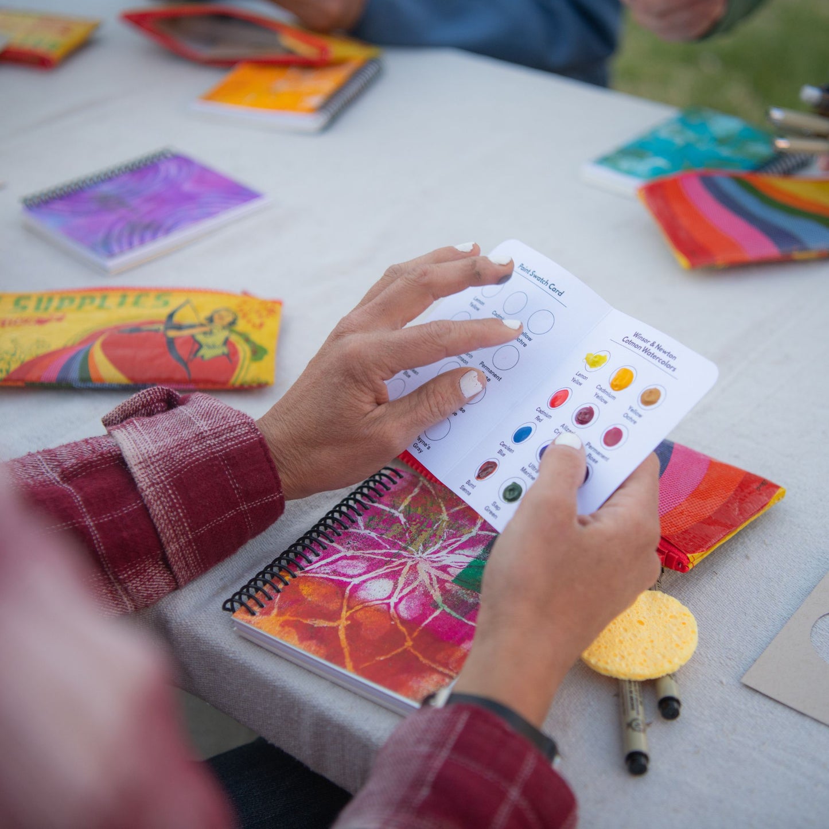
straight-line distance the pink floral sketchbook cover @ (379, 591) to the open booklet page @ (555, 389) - 4.6 inches
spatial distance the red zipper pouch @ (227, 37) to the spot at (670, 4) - 15.6 inches
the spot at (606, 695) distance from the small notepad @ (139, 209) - 18.9 inches
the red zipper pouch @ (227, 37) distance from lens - 41.1 inches
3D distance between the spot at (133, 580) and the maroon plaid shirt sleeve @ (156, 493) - 1.5 inches
